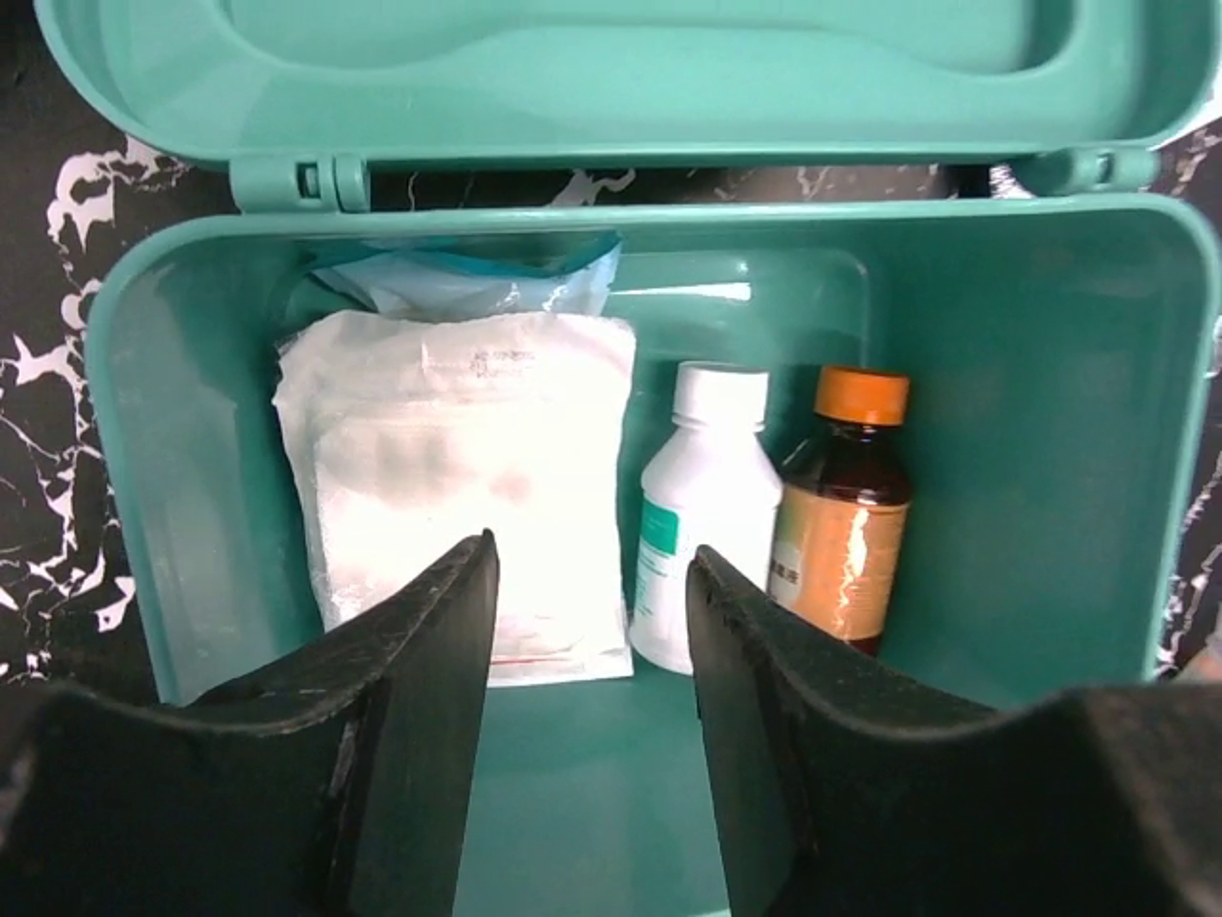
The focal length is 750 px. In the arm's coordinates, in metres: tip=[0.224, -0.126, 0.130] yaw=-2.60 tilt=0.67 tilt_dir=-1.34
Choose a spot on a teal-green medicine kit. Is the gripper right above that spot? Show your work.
Teal-green medicine kit: pixel (1045, 323)
Going straight down, the gripper lands at: (539, 478)
Gap right in the image ≈ 0.130 m
Gap up in the image ≈ 0.043 m
Image right, in the arm's axes = (cos(yaw), sin(yaw)) = (cos(-2.60), sin(-2.60)) = (-0.857, -0.516)
Image up, in the arm's axes = (-sin(yaw), cos(yaw)) = (0.516, -0.857)
Move = gap right * image right + gap up * image up = 0.130 * (-0.857, -0.516) + 0.043 * (0.516, -0.857) = (-0.089, -0.104) m
Target = tip + move = (0.224, -0.126) + (-0.089, -0.104) = (0.135, -0.230) m
Length of the move = sqrt((-0.089)^2 + (-0.104)^2) = 0.137 m
Lined up (within 0.02 m)? 0.137 >= 0.02, so no
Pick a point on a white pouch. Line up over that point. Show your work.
White pouch: pixel (430, 434)
Going straight down, the gripper lands at: (539, 478)
Gap right in the image ≈ -0.029 m
Gap up in the image ≈ 0.014 m
Image right, in the arm's axes = (cos(yaw), sin(yaw)) = (cos(-2.60), sin(-2.60)) = (-0.857, -0.516)
Image up, in the arm's axes = (-sin(yaw), cos(yaw)) = (0.516, -0.857)
Move = gap right * image right + gap up * image up = -0.029 * (-0.857, -0.516) + 0.014 * (0.516, -0.857) = (0.032, 0.003) m
Target = tip + move = (0.224, -0.126) + (0.032, 0.003) = (0.256, -0.123) m
Length of the move = sqrt(0.032^2 + 0.003^2) = 0.032 m
Lined up already (within 0.02 m)? 0.032 >= 0.02, so no
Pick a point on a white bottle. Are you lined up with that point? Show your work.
White bottle: pixel (711, 486)
Going straight down, the gripper lands at: (539, 478)
Gap right in the image ≈ 0.056 m
Gap up in the image ≈ -0.008 m
Image right, in the arm's axes = (cos(yaw), sin(yaw)) = (cos(-2.60), sin(-2.60)) = (-0.857, -0.516)
Image up, in the arm's axes = (-sin(yaw), cos(yaw)) = (0.516, -0.857)
Move = gap right * image right + gap up * image up = 0.056 * (-0.857, -0.516) + (-0.008) * (0.516, -0.857) = (-0.052, -0.022) m
Target = tip + move = (0.224, -0.126) + (-0.052, -0.022) = (0.172, -0.148) m
Length of the move = sqrt((-0.052)^2 + (-0.022)^2) = 0.056 m
Lined up (within 0.02 m)? 0.056 >= 0.02, so no
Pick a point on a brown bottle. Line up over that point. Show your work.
Brown bottle: pixel (846, 501)
Going straight down, the gripper lands at: (539, 478)
Gap right in the image ≈ 0.102 m
Gap up in the image ≈ -0.016 m
Image right, in the arm's axes = (cos(yaw), sin(yaw)) = (cos(-2.60), sin(-2.60)) = (-0.857, -0.516)
Image up, in the arm's axes = (-sin(yaw), cos(yaw)) = (0.516, -0.857)
Move = gap right * image right + gap up * image up = 0.102 * (-0.857, -0.516) + (-0.016) * (0.516, -0.857) = (-0.096, -0.039) m
Target = tip + move = (0.224, -0.126) + (-0.096, -0.039) = (0.128, -0.165) m
Length of the move = sqrt((-0.096)^2 + (-0.039)^2) = 0.104 m
Lined up already (within 0.02 m)? 0.104 >= 0.02, so no
